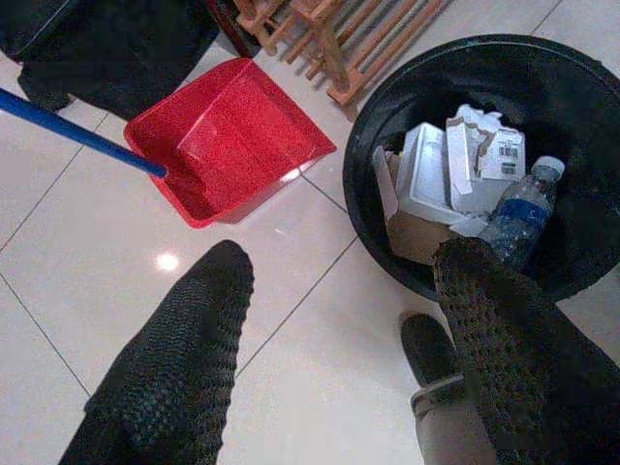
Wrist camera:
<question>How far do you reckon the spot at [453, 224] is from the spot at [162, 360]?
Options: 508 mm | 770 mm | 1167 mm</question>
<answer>508 mm</answer>
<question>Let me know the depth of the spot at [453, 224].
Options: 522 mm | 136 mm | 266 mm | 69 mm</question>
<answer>522 mm</answer>
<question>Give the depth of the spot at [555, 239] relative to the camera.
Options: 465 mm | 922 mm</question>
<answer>465 mm</answer>
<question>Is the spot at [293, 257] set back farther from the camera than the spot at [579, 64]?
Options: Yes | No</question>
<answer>Yes</answer>
